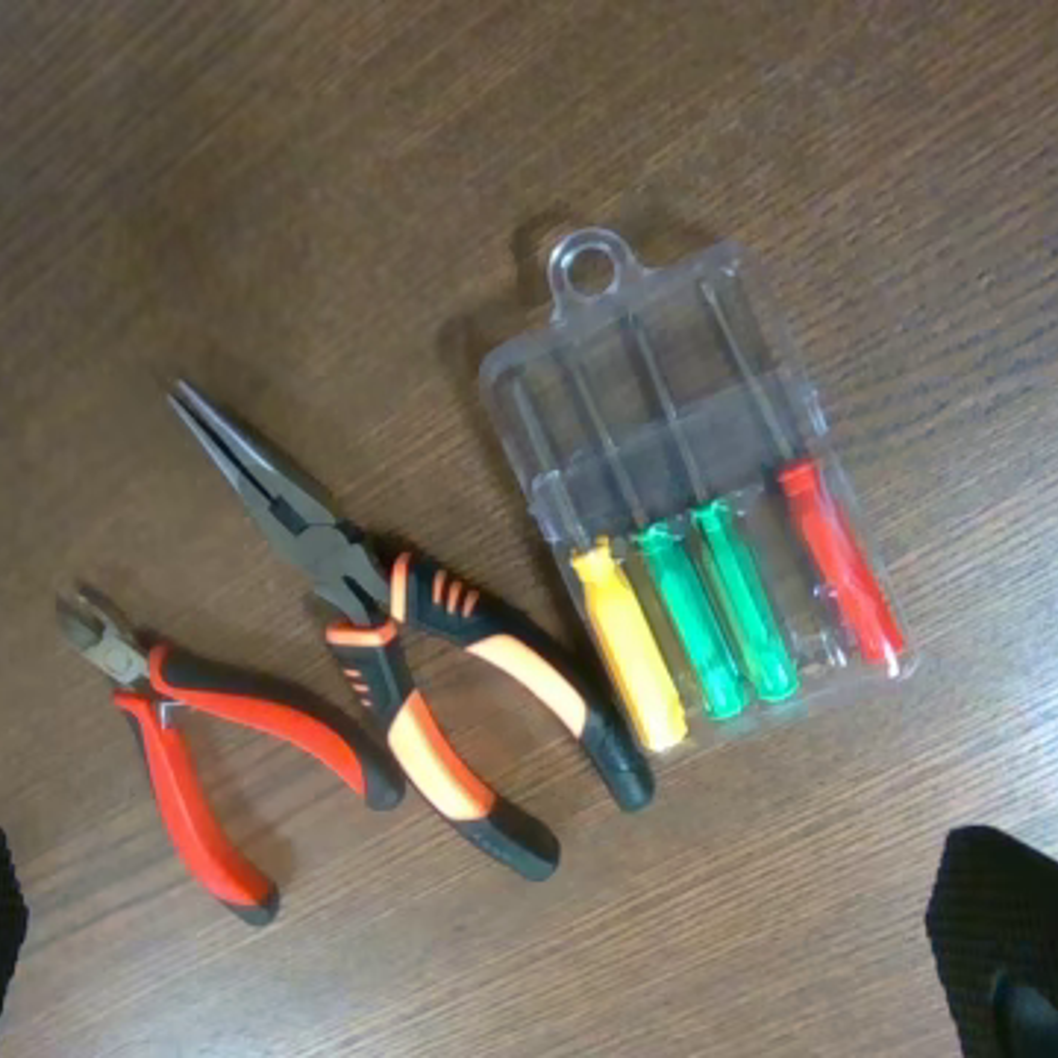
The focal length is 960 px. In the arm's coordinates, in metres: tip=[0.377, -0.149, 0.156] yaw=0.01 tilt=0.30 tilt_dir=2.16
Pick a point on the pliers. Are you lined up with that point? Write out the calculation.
Pliers: pixel (404, 592)
Spot straight below the gripper: (573, 562)
Gap right in the image ≈ -0.044 m
Gap up in the image ≈ -0.010 m
Image right, in the arm's axes = (cos(yaw), sin(yaw)) = (cos(0.01), sin(0.01)) = (1.000, 0.010)
Image up, in the arm's axes = (-sin(yaw), cos(yaw)) = (-0.010, 1.000)
Move = gap right × image right + gap up × image up = -0.044 × (1.000, 0.010) + (-0.010) × (-0.010, 1.000) = (-0.044, -0.010) m
Goal = tip + move = (0.377, -0.149) + (-0.044, -0.010) = (0.333, -0.159) m
Distance to move = √((-0.044)² + (-0.010)²) = 0.045 m
Lined up (within 0.02 m)? 0.045 ≥ 0.02, so no
